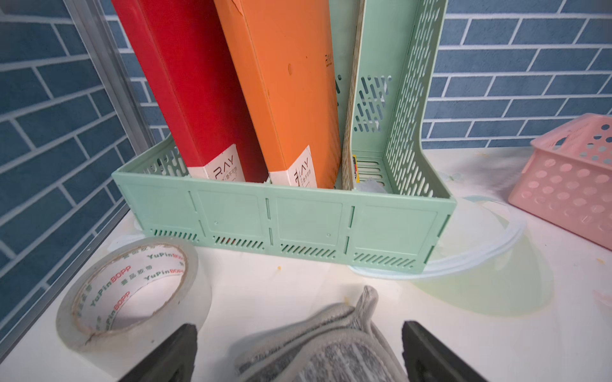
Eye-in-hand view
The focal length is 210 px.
[request] how much do we shift the wrist sideways to center the fingers on the grey cloth located at (324, 350)
[reply] Right: 1.7 cm
[request] left or right of the jaws: the tape roll located at (132, 290)
[reply] Left
[request] Lateral shift needed to align the end effector with the green file rack located at (297, 218)?
[reply] Left: 0.3 cm
